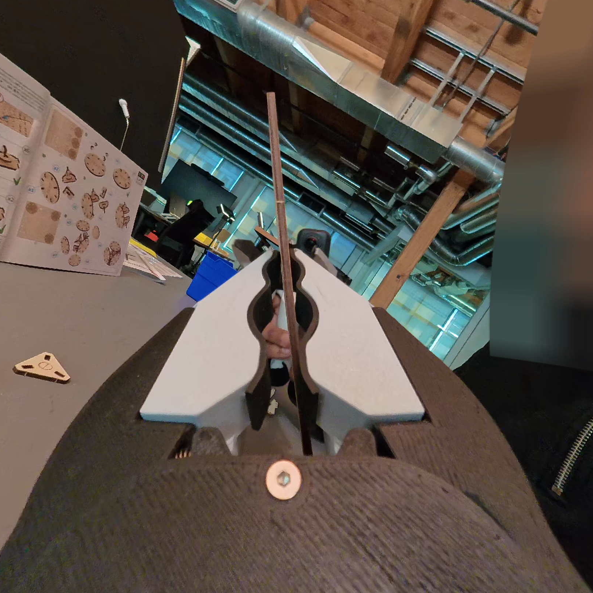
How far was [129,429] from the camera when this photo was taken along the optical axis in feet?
0.204

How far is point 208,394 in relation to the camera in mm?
69

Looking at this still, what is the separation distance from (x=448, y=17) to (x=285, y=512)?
138.90 inches

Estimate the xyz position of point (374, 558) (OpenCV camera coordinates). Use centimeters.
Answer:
(1.1, 3.7, 4.5)

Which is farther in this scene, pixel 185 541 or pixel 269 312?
pixel 269 312

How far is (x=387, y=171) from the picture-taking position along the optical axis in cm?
437.7

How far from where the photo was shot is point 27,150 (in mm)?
262

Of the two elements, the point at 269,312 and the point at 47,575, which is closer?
the point at 47,575

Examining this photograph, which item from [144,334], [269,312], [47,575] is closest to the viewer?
[47,575]

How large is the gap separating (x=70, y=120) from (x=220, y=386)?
380mm

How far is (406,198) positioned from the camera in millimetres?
4095

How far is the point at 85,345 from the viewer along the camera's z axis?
24.1 cm

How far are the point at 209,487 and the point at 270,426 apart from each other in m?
0.294

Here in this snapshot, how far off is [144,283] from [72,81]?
28.9 centimetres

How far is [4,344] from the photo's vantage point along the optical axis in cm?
18.6

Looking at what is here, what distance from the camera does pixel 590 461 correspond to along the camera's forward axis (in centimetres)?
23.9

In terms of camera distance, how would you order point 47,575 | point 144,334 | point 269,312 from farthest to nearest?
point 144,334
point 269,312
point 47,575

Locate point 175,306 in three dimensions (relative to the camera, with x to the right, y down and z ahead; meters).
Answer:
(-0.205, 0.015, 0.492)

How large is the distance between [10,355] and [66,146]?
24.1 centimetres

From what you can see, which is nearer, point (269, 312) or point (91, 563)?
point (91, 563)

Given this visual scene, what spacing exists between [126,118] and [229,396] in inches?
19.01

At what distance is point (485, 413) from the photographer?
0.068 m

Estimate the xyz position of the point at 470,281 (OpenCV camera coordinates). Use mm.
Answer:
(2493, -240, 4302)
